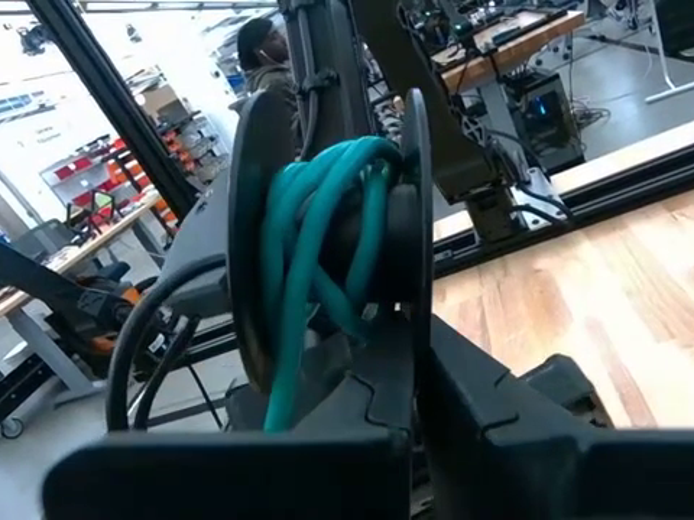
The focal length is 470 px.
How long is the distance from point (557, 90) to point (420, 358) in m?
2.657

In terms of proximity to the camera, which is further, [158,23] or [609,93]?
[158,23]

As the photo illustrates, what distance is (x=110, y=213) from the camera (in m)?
3.410

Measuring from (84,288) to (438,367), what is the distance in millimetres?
777

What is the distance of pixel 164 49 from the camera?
4924mm

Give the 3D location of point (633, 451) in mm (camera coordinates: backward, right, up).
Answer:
(-34, 21, -14)

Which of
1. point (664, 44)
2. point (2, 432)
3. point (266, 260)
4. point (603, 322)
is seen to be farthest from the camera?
point (664, 44)

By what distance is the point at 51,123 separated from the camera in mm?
4782

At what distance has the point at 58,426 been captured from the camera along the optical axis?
8.902 feet

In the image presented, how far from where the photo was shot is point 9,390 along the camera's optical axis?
2.989 meters

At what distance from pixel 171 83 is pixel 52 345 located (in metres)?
3.233

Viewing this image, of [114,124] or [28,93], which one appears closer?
[114,124]

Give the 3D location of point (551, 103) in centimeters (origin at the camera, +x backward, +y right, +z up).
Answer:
(-240.3, 107.4, 82.3)

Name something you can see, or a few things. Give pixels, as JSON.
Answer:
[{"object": "spool", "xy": [327, 260]}]

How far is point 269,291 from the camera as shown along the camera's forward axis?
10.6cm

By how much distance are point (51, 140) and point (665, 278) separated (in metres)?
5.591

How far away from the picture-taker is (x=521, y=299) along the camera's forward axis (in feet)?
1.635

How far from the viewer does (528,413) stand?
61 millimetres
